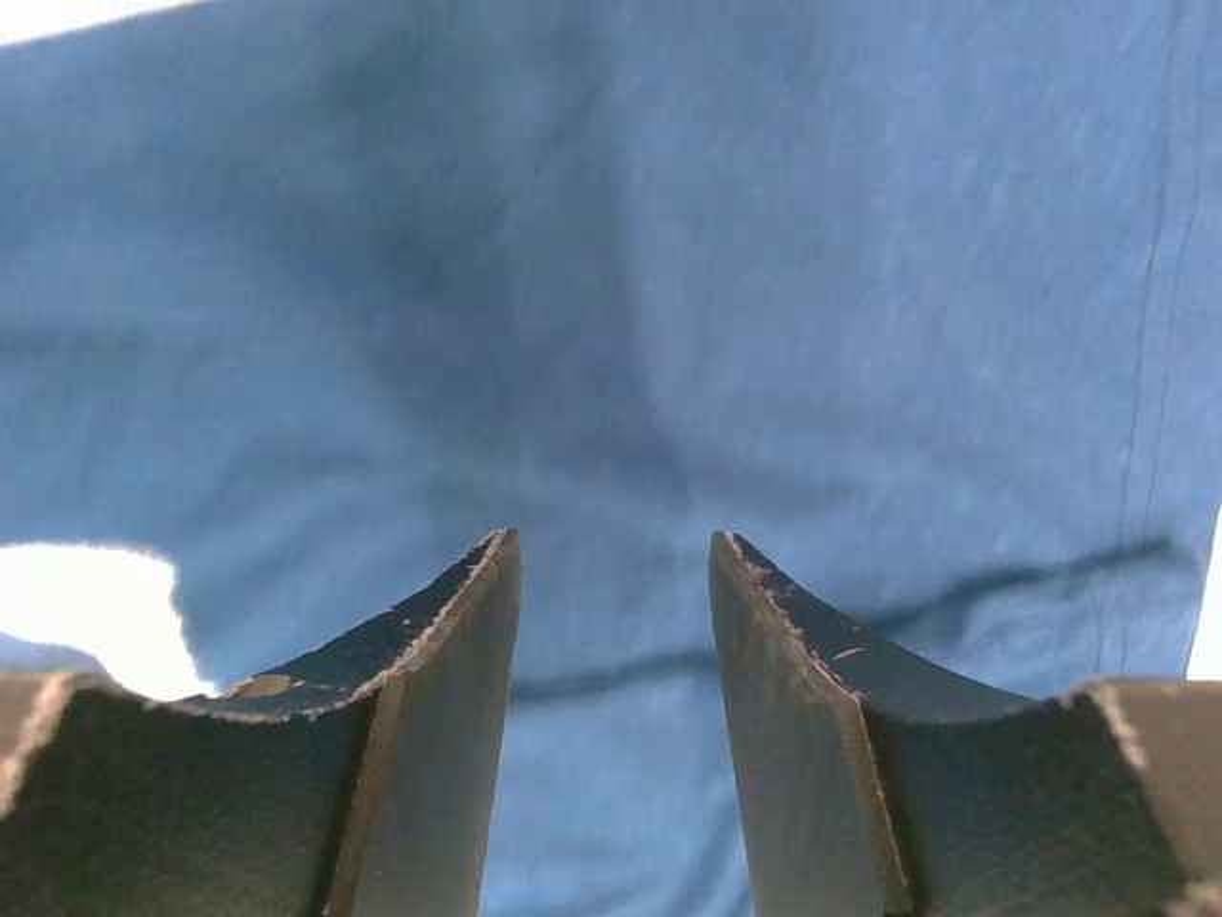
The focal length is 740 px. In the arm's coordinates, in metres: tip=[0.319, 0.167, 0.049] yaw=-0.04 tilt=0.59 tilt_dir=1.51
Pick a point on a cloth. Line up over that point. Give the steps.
Cloth: at (379, 281)
Spot straight below the gripper: (626, 470)
Offset right in the picture: about -0.055 m
Offset up in the picture: about 0.046 m
Picture right, in the arm's axes = (cos(yaw), sin(yaw)) = (cos(-0.04), sin(-0.04)) = (0.999, -0.040)
Picture up, in the arm's axes = (-sin(yaw), cos(yaw)) = (0.040, 0.999)
Move = offset right * picture right + offset up * picture up = -0.055 * (0.999, -0.040) + 0.046 * (0.040, 0.999) = (-0.053, 0.048) m
New position = tip + move = (0.319, 0.167) + (-0.053, 0.048) = (0.266, 0.215) m
Distance to move = sqrt((-0.053)^2 + 0.048^2) = 0.072 m
Lined up to begin with (within 0.02 m)? 0.072 >= 0.02, so no
